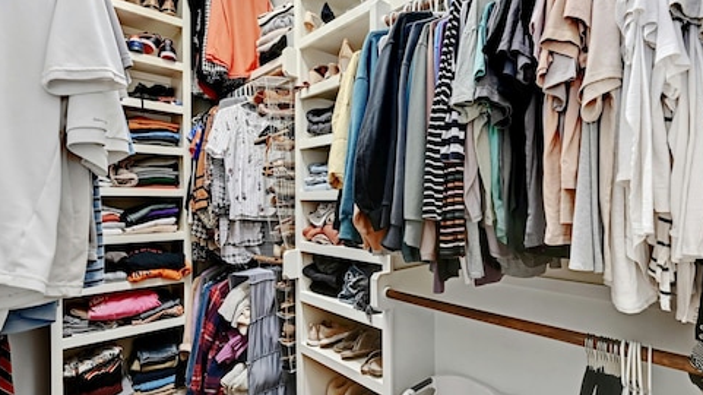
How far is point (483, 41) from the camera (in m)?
0.778
